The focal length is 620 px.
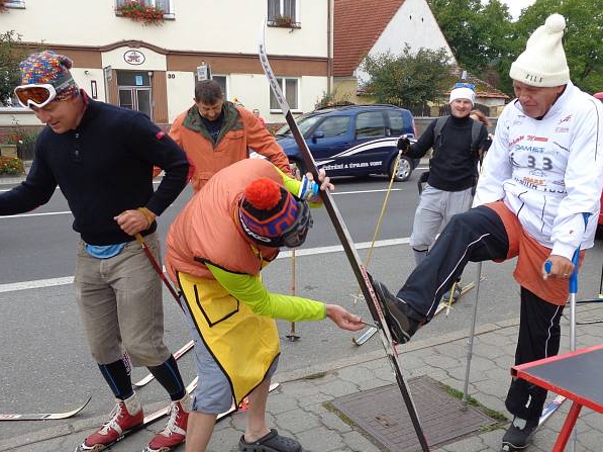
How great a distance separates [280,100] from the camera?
114 inches

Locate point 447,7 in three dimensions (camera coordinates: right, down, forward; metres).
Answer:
(9.58, -14.23, 40.62)

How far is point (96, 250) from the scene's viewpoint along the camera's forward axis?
3.10 meters

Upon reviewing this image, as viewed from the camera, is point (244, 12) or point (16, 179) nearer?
point (16, 179)

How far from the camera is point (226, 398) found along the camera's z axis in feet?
8.72

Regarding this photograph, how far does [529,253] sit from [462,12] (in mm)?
40856

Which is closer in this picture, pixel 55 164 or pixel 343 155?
pixel 55 164

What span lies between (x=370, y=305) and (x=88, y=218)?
1.43 metres

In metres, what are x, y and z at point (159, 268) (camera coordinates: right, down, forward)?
(-0.72, 0.22, 3.17)

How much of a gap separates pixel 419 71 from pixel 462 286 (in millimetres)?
18870

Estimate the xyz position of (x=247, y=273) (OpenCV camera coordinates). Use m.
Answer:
(-0.21, 0.19, 2.46)

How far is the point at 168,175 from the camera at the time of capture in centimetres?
316

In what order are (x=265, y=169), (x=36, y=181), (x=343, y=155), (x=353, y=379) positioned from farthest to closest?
(x=343, y=155) → (x=353, y=379) → (x=36, y=181) → (x=265, y=169)

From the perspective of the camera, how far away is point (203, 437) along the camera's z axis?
2.70 m

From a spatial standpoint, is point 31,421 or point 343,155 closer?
point 31,421

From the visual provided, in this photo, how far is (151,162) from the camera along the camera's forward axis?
313 cm

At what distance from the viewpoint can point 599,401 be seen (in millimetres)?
1842

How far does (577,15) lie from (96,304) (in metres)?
41.8

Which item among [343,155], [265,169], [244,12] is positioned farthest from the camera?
[244,12]

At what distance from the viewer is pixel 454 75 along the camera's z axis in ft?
83.4

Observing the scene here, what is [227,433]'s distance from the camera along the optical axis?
3394mm

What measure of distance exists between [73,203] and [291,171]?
6.67 ft

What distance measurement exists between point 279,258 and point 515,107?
4573mm
